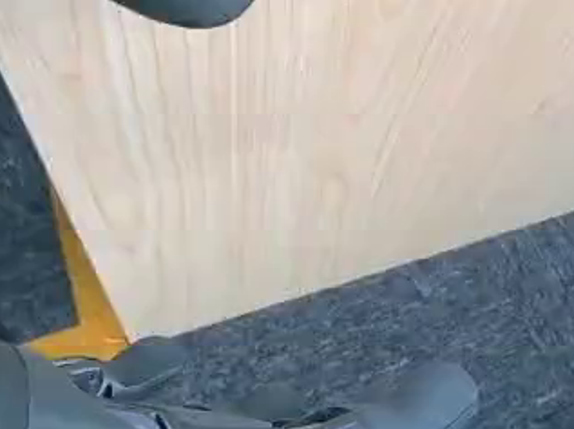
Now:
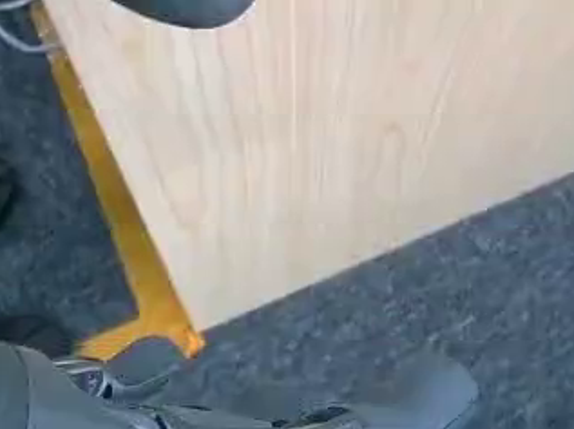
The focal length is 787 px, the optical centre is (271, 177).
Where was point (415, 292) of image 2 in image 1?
[352, 329]
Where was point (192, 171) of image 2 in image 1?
[130, 193]
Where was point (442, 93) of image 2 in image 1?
[387, 142]
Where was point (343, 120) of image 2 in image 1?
[285, 159]
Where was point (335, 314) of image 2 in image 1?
[271, 343]
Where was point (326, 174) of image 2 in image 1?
[268, 208]
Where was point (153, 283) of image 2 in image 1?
[92, 294]
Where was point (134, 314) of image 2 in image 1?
[74, 321]
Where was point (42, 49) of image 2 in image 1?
hidden
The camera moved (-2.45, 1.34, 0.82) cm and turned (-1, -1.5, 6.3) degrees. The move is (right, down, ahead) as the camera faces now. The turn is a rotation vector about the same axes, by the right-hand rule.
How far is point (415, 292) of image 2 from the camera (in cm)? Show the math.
Match in image 1: (352, 329)
Lens distortion: small
With the camera's turn undone = (352, 329) rotated by (1, 1.5, -6.3) degrees = (388, 304)
Disparity in x = 388 - 415 = -27 px
Pixels from centre = 388 - 271 = 117 px
Depth = (focal length * move right - pixels from centre * move ahead) / disparity = (787 * (-2.45) - 117 * 0.82) / (-27) = (-1928.15 - 95.94) / (-27) = -2024.09 / (-27) = 75.0 cm
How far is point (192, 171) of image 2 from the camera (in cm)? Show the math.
Match in image 1: (130, 193)
Lens distortion: small
With the camera's turn undone = (130, 193) rotated by (1, 1.5, -6.3) degrees = (153, 193)
Disparity in x = 153 - 192 = -39 px
Pixels from centre = 153 - 271 = -118 px
Depth = (focal length * move right - pixels from centre * move ahead) / disparity = (787 * (-2.45) - (-118) * 0.82) / (-39) = (-1928.15 - (-96.76)) / (-39) = -1831.39 / (-39) = 47.0 cm
